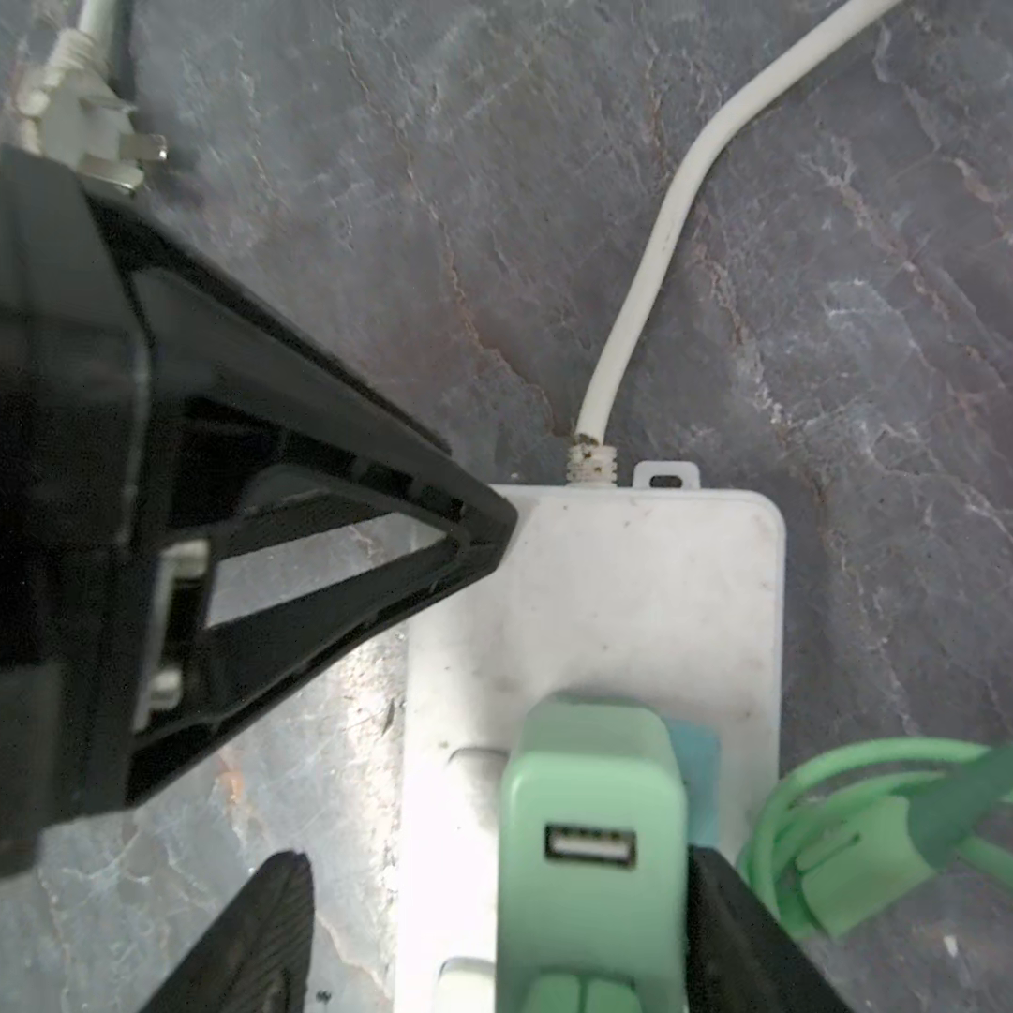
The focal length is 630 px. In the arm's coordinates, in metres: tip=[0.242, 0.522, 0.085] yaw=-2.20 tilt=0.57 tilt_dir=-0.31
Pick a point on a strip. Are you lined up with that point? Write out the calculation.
Strip: at (642, 585)
Going straight down, the gripper lands at: (488, 897)
Offset right in the image ≈ 0.025 m
Offset up in the image ≈ 0.044 m
Image right, in the arm's axes = (cos(yaw), sin(yaw)) = (cos(-2.20), sin(-2.20)) = (-0.589, -0.808)
Image up, in the arm's axes = (-sin(yaw), cos(yaw)) = (0.808, -0.589)
Move = offset right × image right + offset up × image up = 0.025 × (-0.589, -0.808) + 0.044 × (0.808, -0.589) = (0.021, -0.046) m
New position = tip + move = (0.242, 0.522) + (0.021, -0.046) = (0.263, 0.476) m
Length of the move = √(0.021² + (-0.046)²) = 0.051 m
Lined up (within 0.02 m)? 0.051 ≥ 0.02, so no
